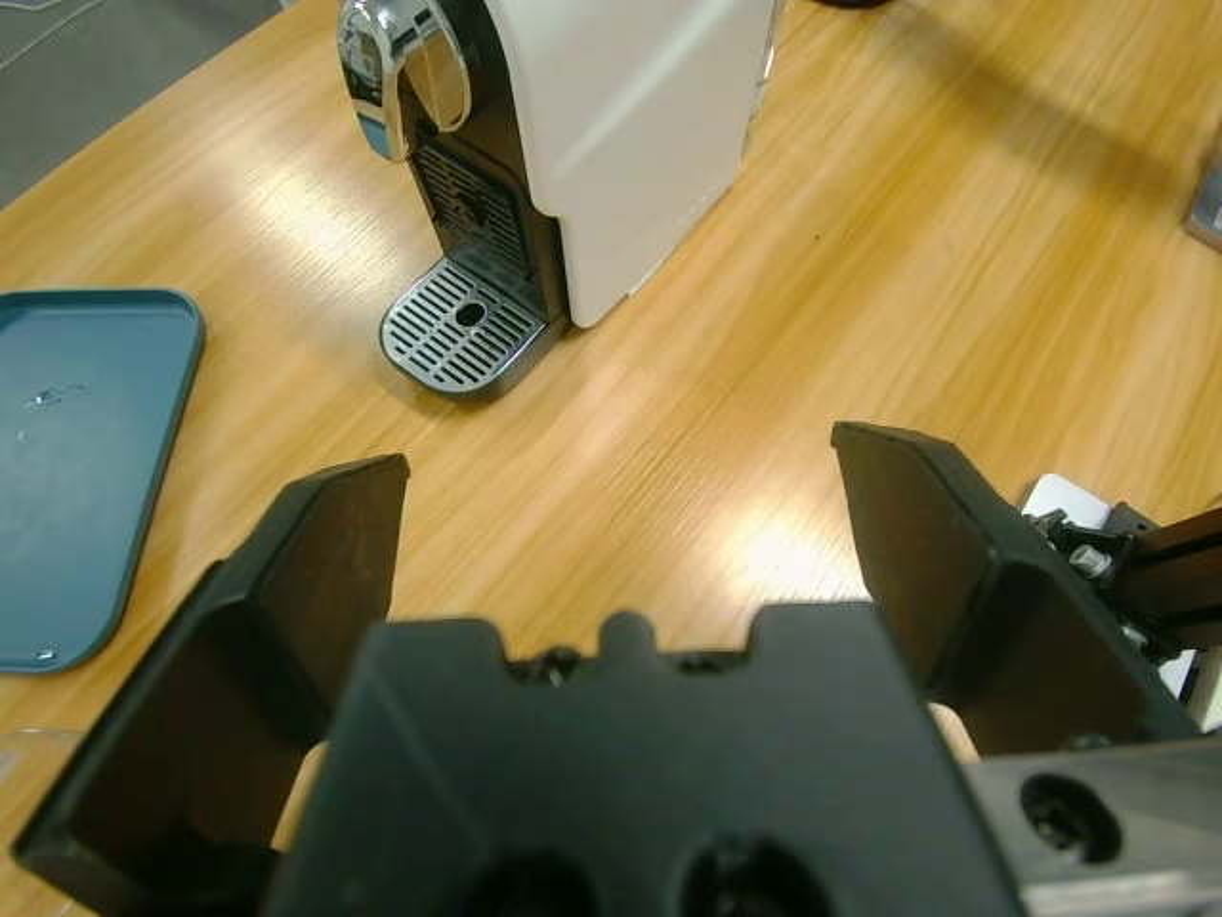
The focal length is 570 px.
If the image were mistakenly rotated a full 360 degrees, which side of centre would the blue tray at (96,362) land on, left or right? Return JSON. Answer: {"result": "left"}
If the camera were level and pointing due south, would the blue tray at (96,362) be toward the west or east? Return JSON. Answer: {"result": "east"}
